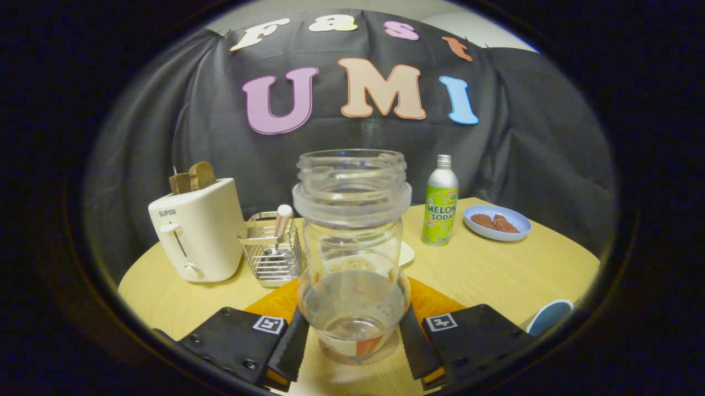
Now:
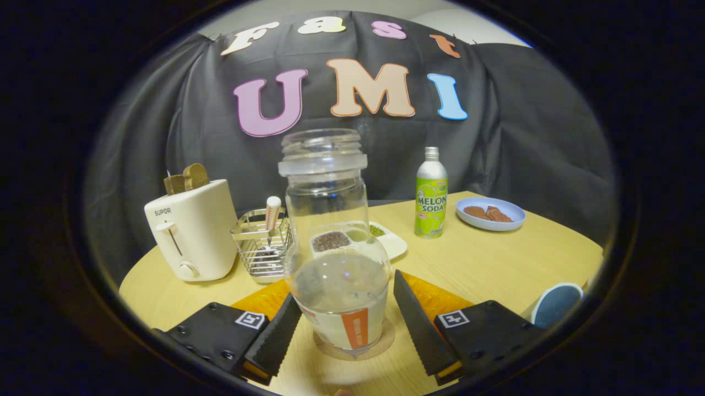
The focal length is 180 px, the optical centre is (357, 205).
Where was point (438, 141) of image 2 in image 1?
[447, 145]
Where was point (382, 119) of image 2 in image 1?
[393, 121]
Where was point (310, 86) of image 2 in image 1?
[320, 85]
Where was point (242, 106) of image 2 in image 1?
[250, 103]
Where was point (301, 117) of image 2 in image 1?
[311, 116]
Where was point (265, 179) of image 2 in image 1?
[272, 176]
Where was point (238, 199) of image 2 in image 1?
[243, 196]
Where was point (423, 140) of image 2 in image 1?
[432, 144]
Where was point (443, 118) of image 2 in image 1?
[453, 122]
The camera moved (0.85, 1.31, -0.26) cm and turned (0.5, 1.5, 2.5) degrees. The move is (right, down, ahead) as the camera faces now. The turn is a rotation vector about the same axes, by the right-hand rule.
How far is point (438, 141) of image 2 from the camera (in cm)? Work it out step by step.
In image 1: (447, 145)
Lens distortion: too large to triangulate
Estimated depth ≈ 68.9 cm
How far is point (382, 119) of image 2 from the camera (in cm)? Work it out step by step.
In image 1: (393, 121)
Lens distortion: too large to triangulate
Estimated depth ≈ 61.6 cm
